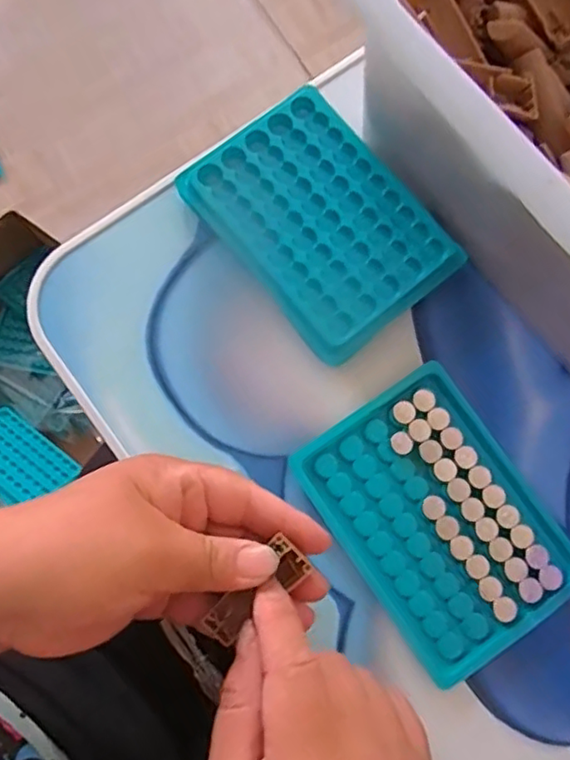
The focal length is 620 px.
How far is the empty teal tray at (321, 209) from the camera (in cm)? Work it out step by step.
Edges: (242, 128), (400, 313)
Real span ≈ 12.9 cm
Span in the image = √((400 − 242)² + (313 − 128)²) = 243 px
Depth = focal length × real span ÷ span in the image = 620 × 12.9 ÷ 243 = 32.9 cm
